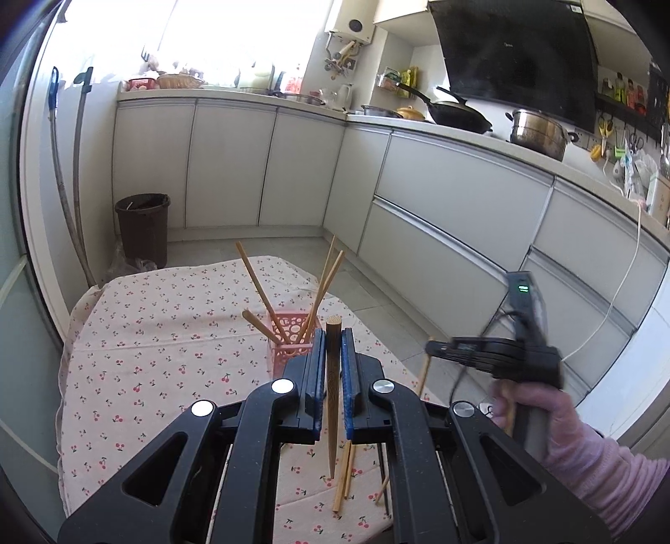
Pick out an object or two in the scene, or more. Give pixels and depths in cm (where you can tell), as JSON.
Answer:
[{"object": "cherry-print cloth", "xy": [167, 334], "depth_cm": 38.9}, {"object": "pink perforated holder", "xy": [292, 332], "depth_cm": 39.8}, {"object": "brown waste bin", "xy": [142, 226], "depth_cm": 78.2}, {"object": "dark wooden chopstick", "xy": [333, 401]}]

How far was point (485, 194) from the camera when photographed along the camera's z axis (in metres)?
0.69

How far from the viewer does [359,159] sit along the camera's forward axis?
1.21 m

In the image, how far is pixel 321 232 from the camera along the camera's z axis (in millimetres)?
1606

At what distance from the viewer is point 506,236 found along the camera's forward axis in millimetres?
652

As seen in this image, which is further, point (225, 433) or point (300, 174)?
point (300, 174)

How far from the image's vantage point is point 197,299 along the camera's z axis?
0.48 meters

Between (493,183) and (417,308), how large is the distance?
0.56m

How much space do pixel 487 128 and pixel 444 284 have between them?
2.668ft

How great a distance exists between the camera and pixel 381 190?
111.1 cm

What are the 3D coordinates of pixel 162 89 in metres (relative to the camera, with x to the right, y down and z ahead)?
(-0.752, -0.801, 0.714)

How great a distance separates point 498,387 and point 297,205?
4.508 ft

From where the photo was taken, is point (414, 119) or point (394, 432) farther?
point (414, 119)

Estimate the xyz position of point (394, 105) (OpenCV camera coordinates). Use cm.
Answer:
(42.2, -119.3, 152.3)

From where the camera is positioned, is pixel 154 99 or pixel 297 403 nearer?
pixel 297 403

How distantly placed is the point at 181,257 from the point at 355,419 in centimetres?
124.8

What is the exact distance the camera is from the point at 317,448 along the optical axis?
0.29m

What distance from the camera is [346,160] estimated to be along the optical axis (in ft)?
4.30
